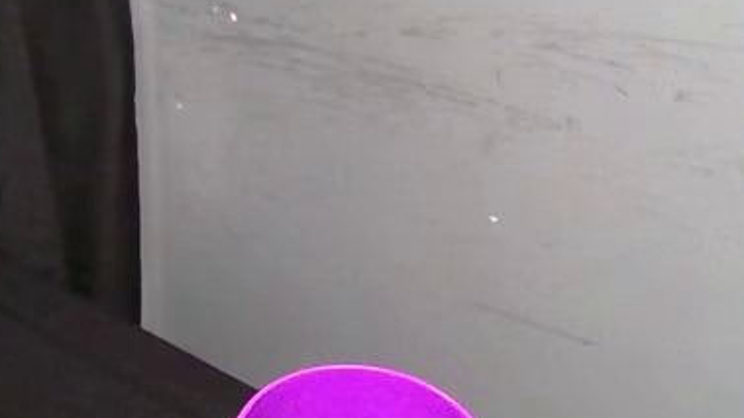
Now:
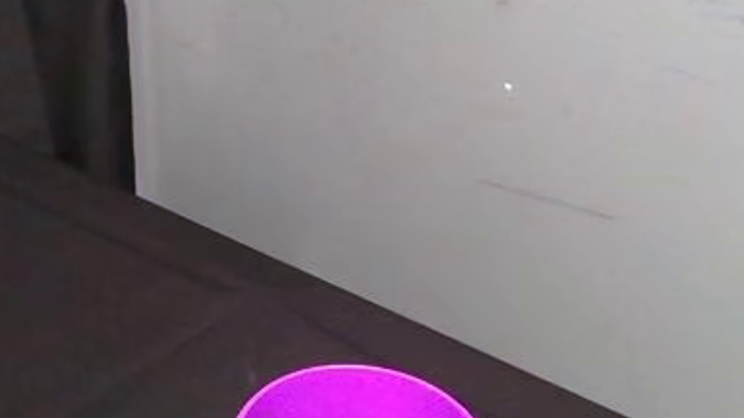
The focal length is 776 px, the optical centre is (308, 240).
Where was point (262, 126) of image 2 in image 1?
[263, 241]
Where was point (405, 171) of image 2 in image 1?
[399, 291]
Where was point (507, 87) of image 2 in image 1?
[493, 219]
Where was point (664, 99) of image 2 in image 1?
[638, 238]
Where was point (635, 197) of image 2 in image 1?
[614, 326]
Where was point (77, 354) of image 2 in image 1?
out of view
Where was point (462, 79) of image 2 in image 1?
[451, 210]
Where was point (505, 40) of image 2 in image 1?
[490, 177]
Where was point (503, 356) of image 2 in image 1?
out of view
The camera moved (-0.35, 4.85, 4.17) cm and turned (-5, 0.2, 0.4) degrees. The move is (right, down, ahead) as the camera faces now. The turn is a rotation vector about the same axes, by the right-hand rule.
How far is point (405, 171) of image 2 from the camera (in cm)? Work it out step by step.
Same point in image 1: (399, 291)
Lens distortion: small
With the camera's turn undone = (399, 291) rotated by (5, -0.2, -0.4) degrees = (396, 223)
Disparity in y = 223 - 171 = 52 px
Pixels from centre = 223 - 240 = -17 px
Depth = (focal length * move down - pixels from centre * move ahead) / disparity = (776 * 4.85 - (-17) * 4.17) / 52 = (3763.6 - (-70.89)) / 52 = 3834.49 / 52 = 73.7 cm
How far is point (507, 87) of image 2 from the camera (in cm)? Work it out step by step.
Same point in image 1: (493, 219)
Lens distortion: small
With the camera's turn undone = (493, 219) rotated by (5, -0.2, -0.4) degrees = (491, 150)
Disparity in y = 150 - 87 = 63 px
Pixels from centre = 150 - 240 = -90 px
Depth = (focal length * move down - pixels from centre * move ahead) / disparity = (776 * 4.85 - (-90) * 4.17) / 63 = (3763.6 - (-375.3)) / 63 = 4138.9 / 63 = 65.7 cm
